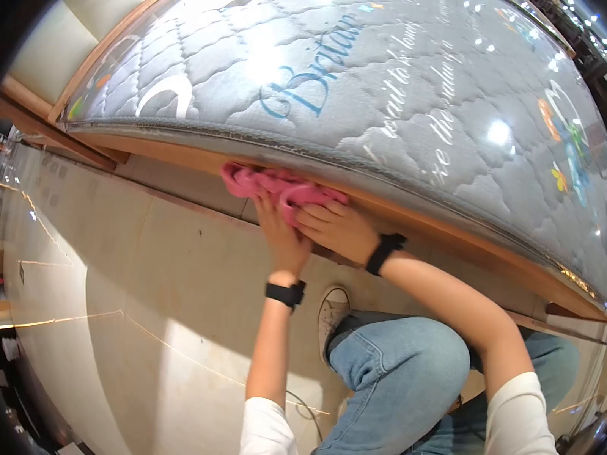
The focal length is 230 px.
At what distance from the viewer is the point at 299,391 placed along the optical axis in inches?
23.78

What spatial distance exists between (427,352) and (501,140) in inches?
12.66

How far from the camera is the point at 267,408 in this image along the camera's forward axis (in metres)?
0.26

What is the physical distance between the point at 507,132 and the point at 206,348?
3.134ft

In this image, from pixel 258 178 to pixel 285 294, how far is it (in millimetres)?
179

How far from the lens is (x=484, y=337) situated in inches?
7.73

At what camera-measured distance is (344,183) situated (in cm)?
28.0

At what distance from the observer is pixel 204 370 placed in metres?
0.66

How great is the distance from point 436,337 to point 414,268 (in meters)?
0.10

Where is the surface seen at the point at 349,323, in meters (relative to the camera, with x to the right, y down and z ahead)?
(0.104, 0.221, 0.501)

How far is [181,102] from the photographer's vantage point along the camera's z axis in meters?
0.29

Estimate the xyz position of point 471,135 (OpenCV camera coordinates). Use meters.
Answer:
(0.227, -0.134, 0.243)

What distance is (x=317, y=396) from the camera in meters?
0.60

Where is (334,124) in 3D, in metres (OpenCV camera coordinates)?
(0.034, -0.120, 0.253)

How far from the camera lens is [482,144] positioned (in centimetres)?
24.1

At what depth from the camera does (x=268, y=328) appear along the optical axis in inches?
13.38
